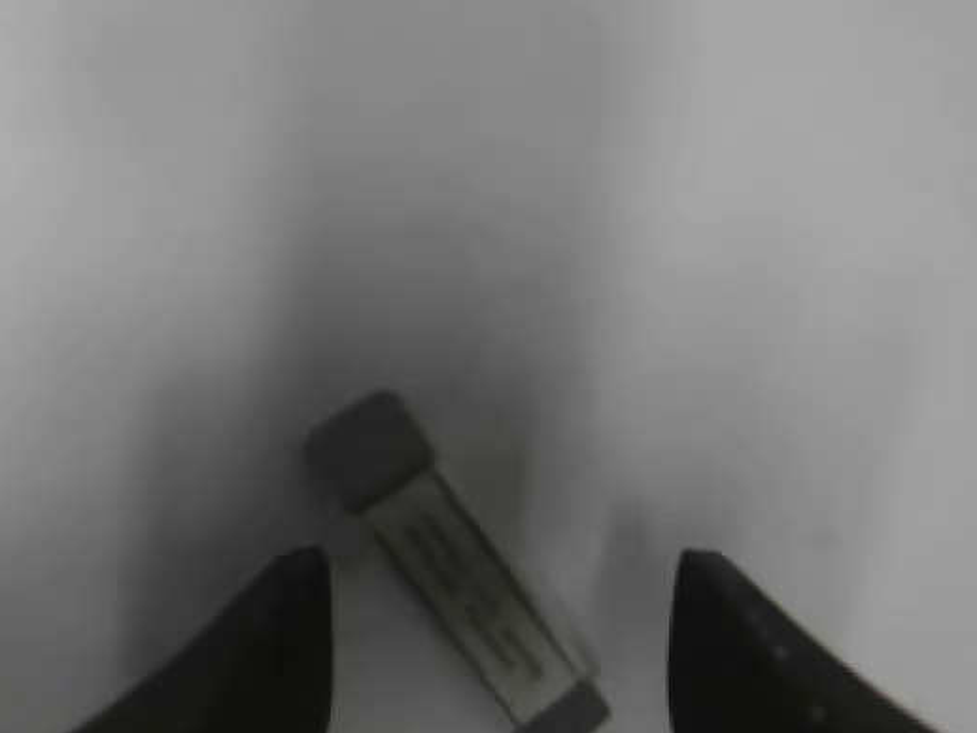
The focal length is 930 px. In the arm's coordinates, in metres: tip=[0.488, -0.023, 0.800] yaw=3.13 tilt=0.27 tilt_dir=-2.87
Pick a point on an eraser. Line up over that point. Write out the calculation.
Eraser: pixel (452, 594)
Spot straight below the gripper: (457, 533)
Gap right in the image ≈ -0.001 m
Gap up in the image ≈ -0.009 m
Image right, in the arm's axes = (cos(yaw), sin(yaw)) = (cos(3.13), sin(3.13)) = (-1.000, 0.012)
Image up, in the arm's axes = (-sin(yaw), cos(yaw)) = (-0.012, -1.000)
Move = gap right · image right + gap up · image up = -0.001 · (-1.000, 0.012) + (-0.009) · (-0.012, -1.000) = (0.001, 0.009) m
Target = tip + move = (0.488, -0.023) + (0.001, 0.009) = (0.489, -0.014) m
Length of the move = √(0.001² + 0.009²) = 0.009 m
Already lined up (within 0.02 m)? 0.009 < 0.02, so yes
